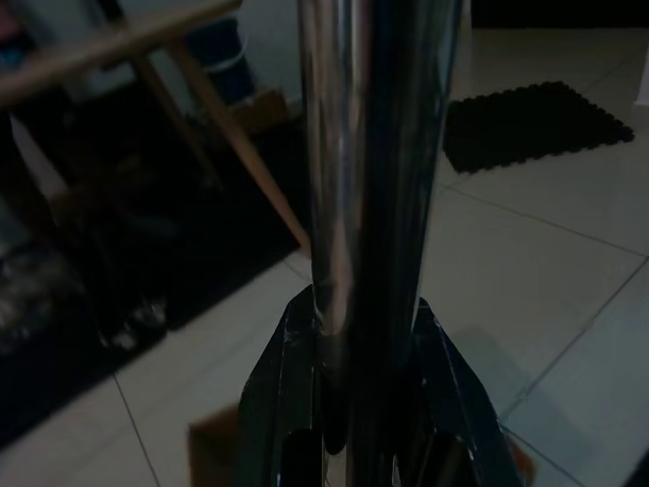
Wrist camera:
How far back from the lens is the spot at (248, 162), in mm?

Approx. 971 millimeters.

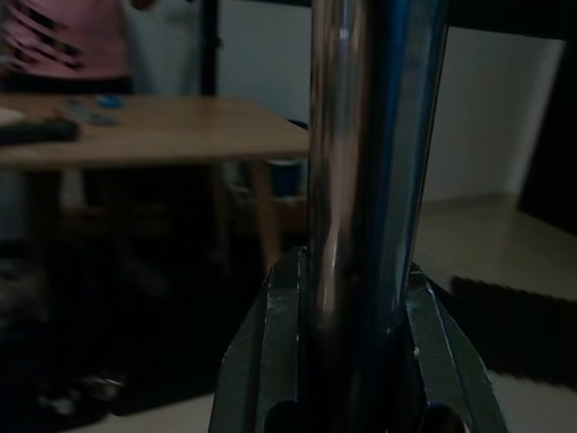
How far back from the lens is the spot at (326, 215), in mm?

Approx. 69 millimeters.

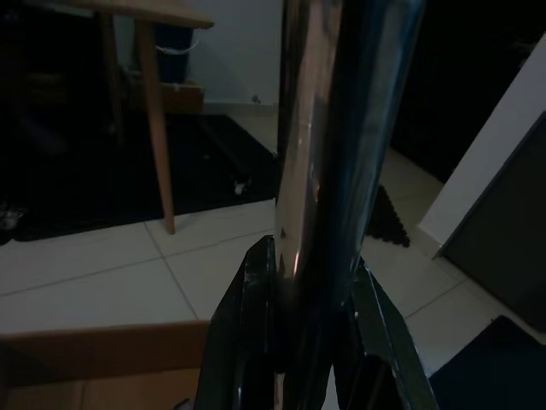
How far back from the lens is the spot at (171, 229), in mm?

Approx. 1060 millimeters.

